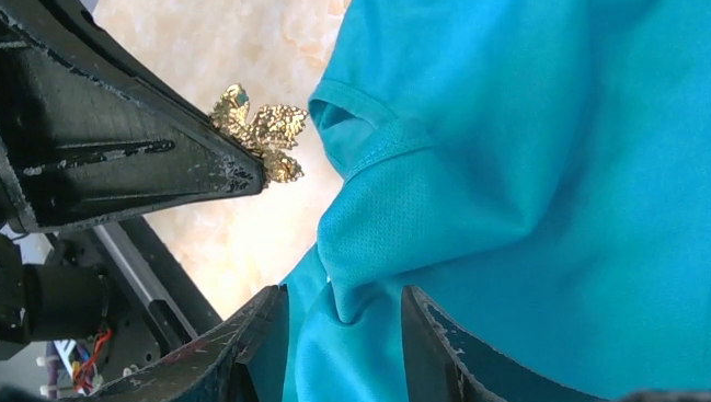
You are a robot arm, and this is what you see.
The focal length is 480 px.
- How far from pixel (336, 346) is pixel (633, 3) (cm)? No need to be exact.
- Approx. 21 cm
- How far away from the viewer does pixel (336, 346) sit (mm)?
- Approx. 196 mm
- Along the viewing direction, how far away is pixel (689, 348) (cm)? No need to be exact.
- Approx. 19 cm
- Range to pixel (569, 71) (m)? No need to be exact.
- Approx. 0.21 m
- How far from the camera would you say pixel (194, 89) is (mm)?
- Approx. 400 mm
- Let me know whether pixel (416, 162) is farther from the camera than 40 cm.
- Nope
